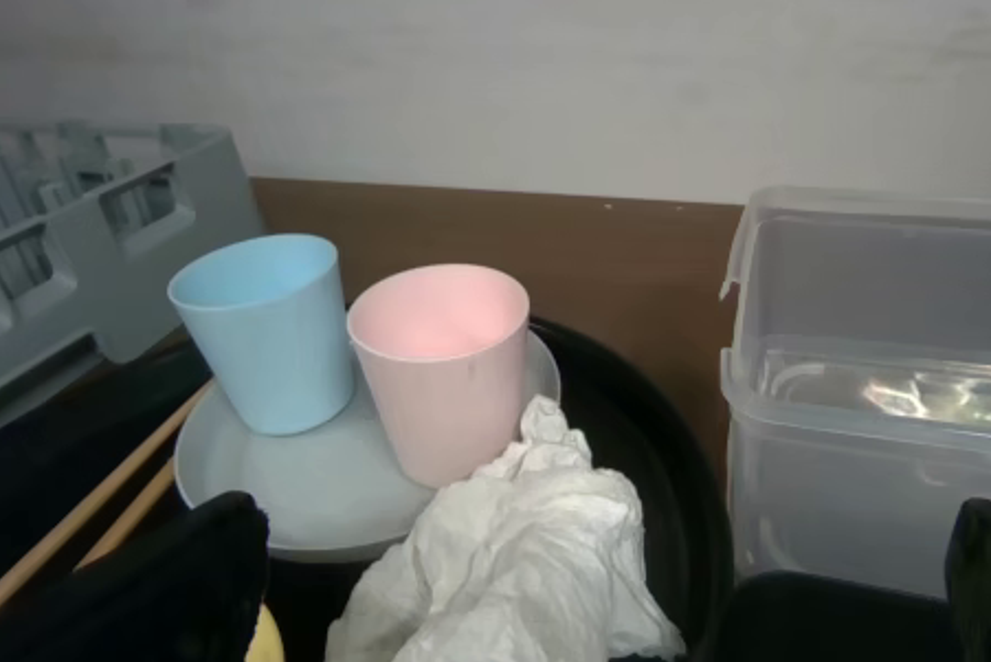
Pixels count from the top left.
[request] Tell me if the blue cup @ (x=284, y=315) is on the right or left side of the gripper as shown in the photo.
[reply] Left
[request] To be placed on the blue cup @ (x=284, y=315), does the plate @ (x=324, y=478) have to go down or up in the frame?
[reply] Up
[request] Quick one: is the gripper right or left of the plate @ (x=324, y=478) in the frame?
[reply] Right
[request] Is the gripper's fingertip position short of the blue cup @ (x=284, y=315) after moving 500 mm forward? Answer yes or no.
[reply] No
